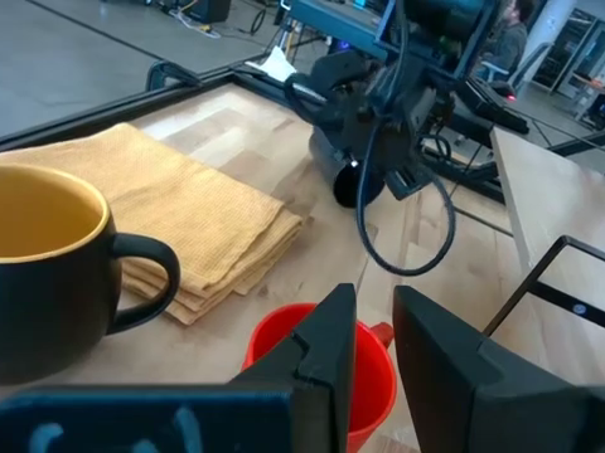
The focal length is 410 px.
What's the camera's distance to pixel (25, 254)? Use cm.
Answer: 26.6 cm
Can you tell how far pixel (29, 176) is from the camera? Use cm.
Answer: 24.8 cm
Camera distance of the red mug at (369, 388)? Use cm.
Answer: 22.8 cm
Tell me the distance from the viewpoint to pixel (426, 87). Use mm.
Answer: 320 mm
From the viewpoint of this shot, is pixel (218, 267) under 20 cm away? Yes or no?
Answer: no
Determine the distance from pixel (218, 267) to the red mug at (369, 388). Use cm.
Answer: 18.3 cm
